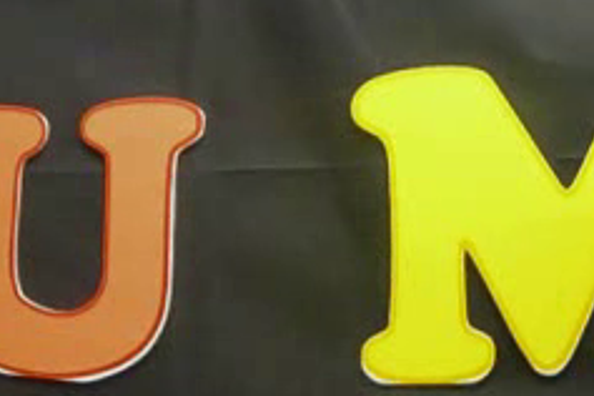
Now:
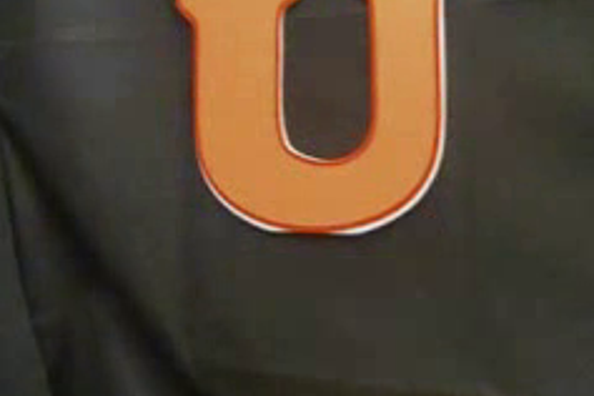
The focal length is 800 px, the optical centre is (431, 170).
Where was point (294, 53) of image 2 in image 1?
[30, 206]
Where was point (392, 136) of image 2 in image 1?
[121, 293]
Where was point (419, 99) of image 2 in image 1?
[148, 259]
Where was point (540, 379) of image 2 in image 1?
out of view
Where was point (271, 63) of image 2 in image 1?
[8, 214]
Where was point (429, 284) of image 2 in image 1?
out of view
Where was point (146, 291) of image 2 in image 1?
out of view
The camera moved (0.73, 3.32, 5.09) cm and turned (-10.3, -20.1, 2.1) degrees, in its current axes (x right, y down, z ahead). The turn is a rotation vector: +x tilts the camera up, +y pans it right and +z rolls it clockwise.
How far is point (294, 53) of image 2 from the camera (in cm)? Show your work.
Same point in image 1: (30, 206)
Lens distortion: too large to triangulate
Depth ≈ 72.3 cm
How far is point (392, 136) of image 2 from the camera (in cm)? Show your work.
Same point in image 1: (121, 293)
Lens distortion: too large to triangulate
Depth ≈ 68.3 cm
